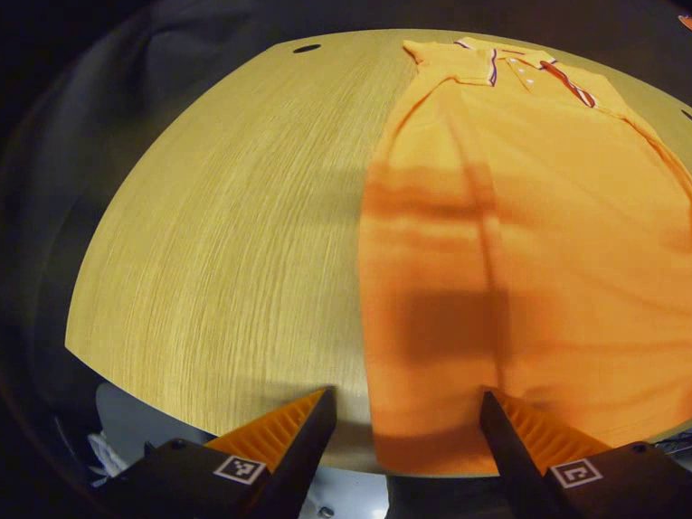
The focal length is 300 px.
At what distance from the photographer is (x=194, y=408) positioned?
0.524ft

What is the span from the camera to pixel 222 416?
0.504 ft

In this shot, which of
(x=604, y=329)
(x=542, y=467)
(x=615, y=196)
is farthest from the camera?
(x=615, y=196)

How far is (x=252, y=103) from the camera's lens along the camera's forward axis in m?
0.320

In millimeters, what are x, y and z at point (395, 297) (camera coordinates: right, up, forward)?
(28, -24, 160)

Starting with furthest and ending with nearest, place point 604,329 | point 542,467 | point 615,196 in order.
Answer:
point 615,196
point 604,329
point 542,467

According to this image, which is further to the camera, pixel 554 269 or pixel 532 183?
pixel 532 183

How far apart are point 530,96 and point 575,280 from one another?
10.25 inches

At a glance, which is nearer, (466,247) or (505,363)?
(505,363)

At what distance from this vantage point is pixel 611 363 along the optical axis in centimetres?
10.5

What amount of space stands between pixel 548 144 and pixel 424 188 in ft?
0.439

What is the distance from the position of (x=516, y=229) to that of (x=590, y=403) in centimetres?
13.5

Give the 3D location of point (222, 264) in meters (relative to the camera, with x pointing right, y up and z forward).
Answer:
(-0.093, -0.003, 0.203)

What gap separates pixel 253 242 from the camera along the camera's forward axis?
0.205m

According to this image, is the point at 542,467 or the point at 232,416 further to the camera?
the point at 232,416

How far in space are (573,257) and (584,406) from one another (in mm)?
108

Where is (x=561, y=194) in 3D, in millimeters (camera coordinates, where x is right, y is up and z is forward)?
(153, 59, 164)

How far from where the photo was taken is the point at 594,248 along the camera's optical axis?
14.0 cm

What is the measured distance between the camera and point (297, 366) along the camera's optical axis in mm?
158

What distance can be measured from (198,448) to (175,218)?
0.234 meters

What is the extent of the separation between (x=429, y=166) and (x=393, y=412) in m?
0.188

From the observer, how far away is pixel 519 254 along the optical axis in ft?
0.498

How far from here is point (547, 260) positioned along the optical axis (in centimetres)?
14.5
